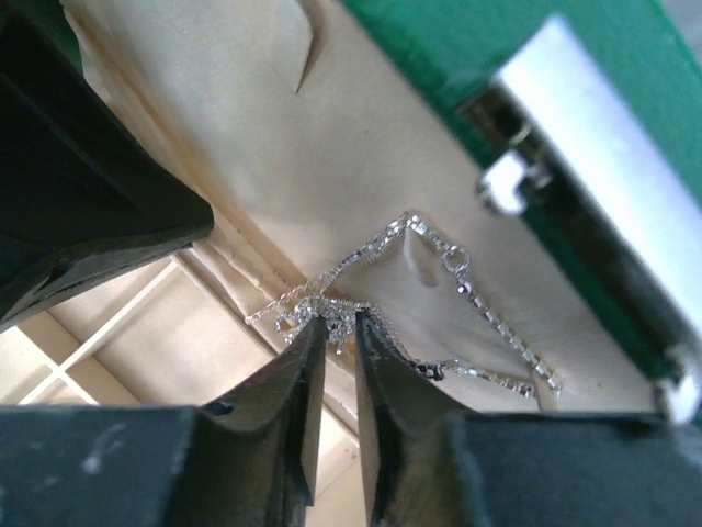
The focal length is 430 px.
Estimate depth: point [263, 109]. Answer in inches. Estimated at 5.0 in.
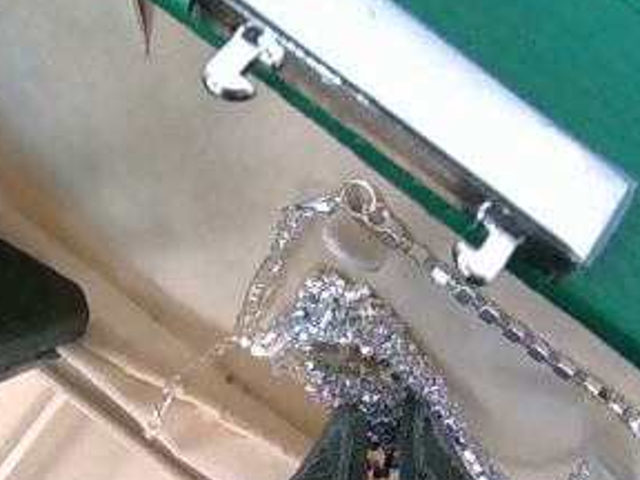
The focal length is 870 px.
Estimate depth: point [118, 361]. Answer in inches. Estimated at 8.0 in.
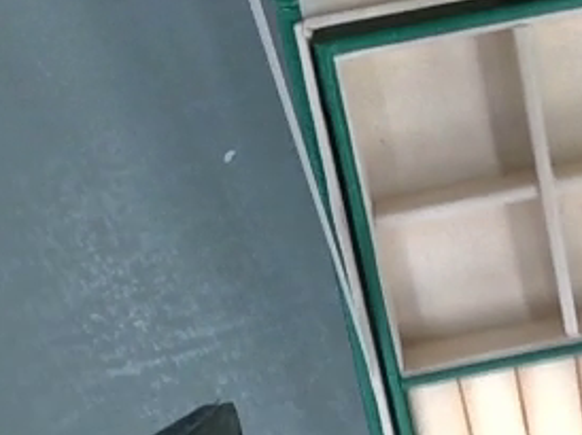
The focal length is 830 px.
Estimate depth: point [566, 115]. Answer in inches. Estimated at 8.3 in.
